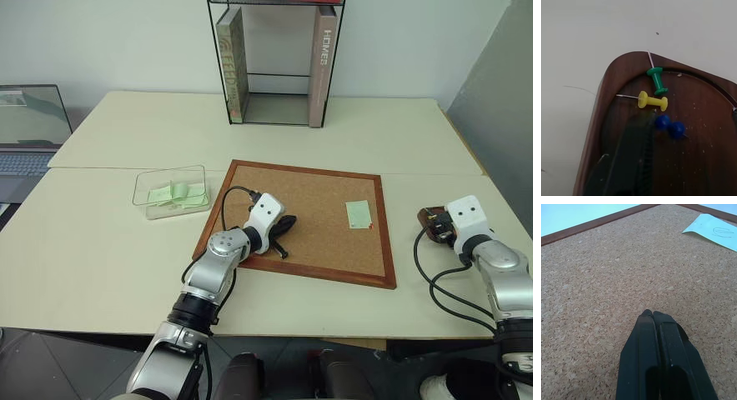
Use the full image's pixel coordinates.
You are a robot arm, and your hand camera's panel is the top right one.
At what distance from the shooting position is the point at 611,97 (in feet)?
0.390

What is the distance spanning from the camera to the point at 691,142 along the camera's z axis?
0.378ft

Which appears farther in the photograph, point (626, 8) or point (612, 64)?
point (626, 8)

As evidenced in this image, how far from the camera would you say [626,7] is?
0.168m

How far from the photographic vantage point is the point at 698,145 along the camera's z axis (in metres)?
0.115

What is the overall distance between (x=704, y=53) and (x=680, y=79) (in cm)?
6.1

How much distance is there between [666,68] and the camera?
0.132 metres

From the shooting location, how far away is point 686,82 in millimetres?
129

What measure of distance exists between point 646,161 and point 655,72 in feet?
0.242

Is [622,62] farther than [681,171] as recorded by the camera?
Yes

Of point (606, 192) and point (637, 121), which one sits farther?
point (637, 121)

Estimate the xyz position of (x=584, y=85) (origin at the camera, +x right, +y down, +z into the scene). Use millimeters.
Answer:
(-28, -7, 132)

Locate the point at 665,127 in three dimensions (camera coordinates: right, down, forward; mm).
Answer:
(12, 14, 111)

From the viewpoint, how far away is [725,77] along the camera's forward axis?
17.6cm

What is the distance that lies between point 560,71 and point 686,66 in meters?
0.066

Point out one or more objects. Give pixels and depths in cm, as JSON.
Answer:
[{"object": "dark brown tray", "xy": [609, 79], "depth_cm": 12.7}]

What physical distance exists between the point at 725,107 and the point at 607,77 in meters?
0.067

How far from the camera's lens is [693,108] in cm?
12.4
